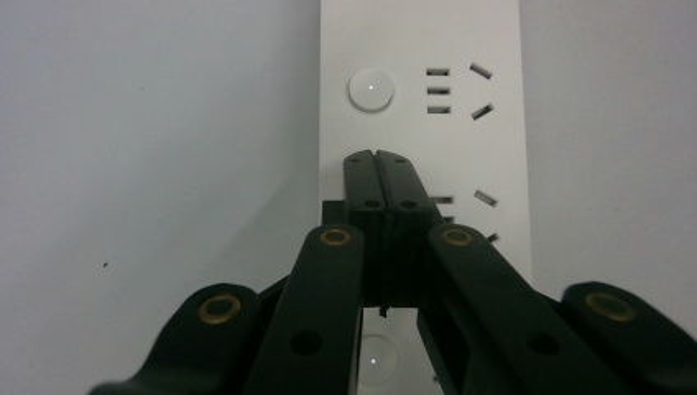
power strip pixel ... <495, 139>
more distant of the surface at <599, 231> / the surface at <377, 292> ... The surface at <599, 231>.
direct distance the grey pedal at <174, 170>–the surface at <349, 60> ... Grey pedal not visible.
